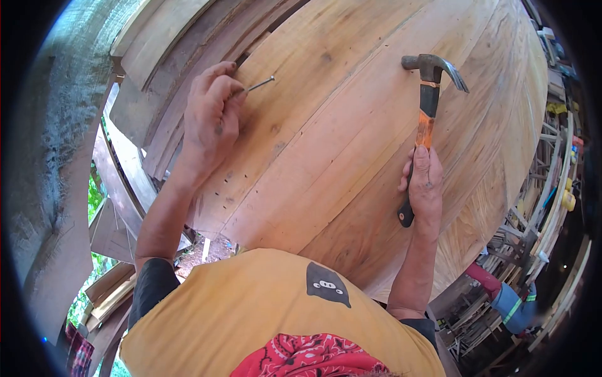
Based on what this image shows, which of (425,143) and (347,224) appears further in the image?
(347,224)

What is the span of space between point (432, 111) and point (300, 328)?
0.34 m

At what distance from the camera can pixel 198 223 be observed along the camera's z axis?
1.101ft

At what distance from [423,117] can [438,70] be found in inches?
3.33

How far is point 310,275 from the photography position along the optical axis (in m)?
0.29

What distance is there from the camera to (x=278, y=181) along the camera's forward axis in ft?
1.05

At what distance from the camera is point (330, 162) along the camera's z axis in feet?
1.03

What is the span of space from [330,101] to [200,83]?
7.55 inches

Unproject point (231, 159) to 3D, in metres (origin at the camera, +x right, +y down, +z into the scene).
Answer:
(-0.114, -0.049, 0.296)

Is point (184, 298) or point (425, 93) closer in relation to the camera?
point (184, 298)

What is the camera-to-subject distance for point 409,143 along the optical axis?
0.32 meters

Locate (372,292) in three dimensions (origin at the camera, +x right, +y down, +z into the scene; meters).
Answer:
(0.209, 0.307, 0.485)

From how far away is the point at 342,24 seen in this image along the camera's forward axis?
0.22 metres

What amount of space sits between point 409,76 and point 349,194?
0.824 feet

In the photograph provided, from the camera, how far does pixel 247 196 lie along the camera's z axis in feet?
1.07

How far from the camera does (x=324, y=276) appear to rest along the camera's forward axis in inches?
11.78

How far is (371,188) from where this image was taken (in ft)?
1.13

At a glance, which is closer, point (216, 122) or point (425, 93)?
point (216, 122)

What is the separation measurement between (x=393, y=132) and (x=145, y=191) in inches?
35.29

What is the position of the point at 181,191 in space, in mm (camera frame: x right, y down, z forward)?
(-169, 3, 232)

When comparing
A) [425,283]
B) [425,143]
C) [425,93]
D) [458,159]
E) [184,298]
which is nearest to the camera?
[184,298]

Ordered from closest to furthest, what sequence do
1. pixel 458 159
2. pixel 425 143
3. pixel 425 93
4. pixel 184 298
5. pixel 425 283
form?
pixel 184 298
pixel 425 93
pixel 425 143
pixel 425 283
pixel 458 159

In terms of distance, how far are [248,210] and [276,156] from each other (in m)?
0.11
